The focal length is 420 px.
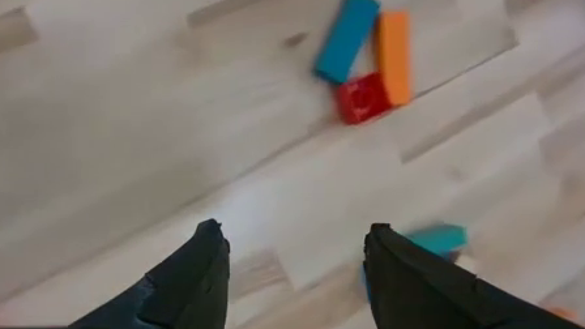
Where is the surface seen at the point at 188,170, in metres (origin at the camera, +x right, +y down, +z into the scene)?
(-0.075, 0.004, 0.298)

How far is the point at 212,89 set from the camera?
0.994ft

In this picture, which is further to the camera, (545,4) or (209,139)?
(545,4)

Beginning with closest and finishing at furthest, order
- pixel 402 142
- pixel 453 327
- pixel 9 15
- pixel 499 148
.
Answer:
pixel 453 327
pixel 9 15
pixel 402 142
pixel 499 148

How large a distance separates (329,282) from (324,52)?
17.8 centimetres

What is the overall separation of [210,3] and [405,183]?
0.209 metres

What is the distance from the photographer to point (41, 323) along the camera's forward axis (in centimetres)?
26.6

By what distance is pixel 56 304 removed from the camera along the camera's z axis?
0.269m

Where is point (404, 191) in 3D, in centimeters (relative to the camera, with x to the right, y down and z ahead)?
(9.2, 2.2, 35.9)

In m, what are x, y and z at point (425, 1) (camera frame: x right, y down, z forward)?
(0.110, -0.136, 0.363)

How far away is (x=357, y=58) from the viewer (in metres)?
0.341

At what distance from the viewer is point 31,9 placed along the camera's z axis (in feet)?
0.859

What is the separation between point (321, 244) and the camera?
33.4cm

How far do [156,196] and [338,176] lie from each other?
0.462ft

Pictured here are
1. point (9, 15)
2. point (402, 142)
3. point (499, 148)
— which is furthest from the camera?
point (499, 148)

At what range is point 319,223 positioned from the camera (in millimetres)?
333

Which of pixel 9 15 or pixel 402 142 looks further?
pixel 402 142

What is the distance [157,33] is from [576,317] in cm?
46.0

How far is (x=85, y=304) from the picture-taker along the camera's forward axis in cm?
27.6

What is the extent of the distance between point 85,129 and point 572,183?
43.3 centimetres

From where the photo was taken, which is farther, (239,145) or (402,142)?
(402,142)

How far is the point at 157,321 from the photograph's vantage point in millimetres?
58

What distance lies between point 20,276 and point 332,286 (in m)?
0.224
